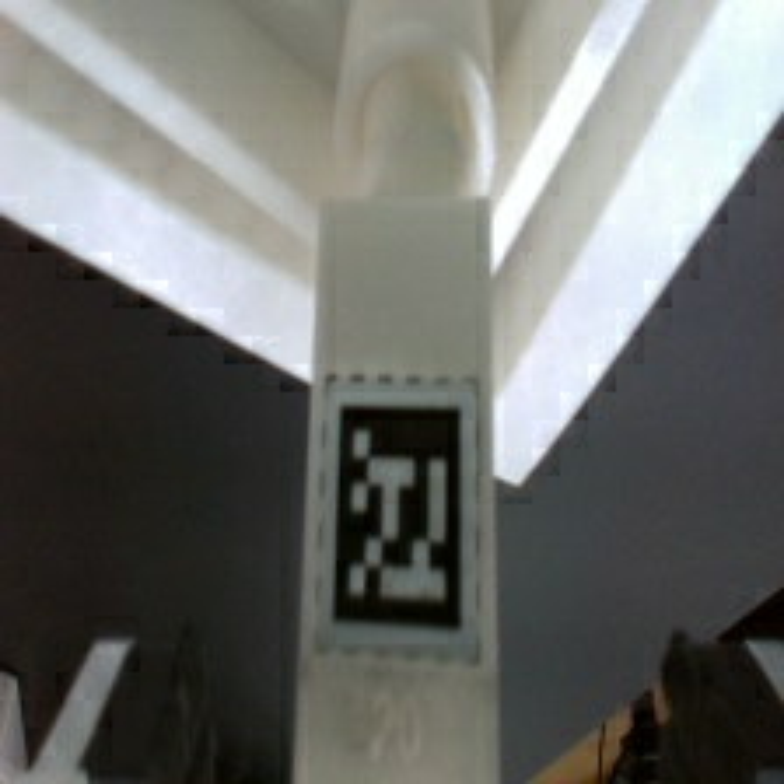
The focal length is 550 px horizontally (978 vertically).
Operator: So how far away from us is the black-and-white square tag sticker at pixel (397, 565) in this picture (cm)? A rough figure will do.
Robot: About 9 centimetres
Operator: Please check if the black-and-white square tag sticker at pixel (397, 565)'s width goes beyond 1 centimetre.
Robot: Yes
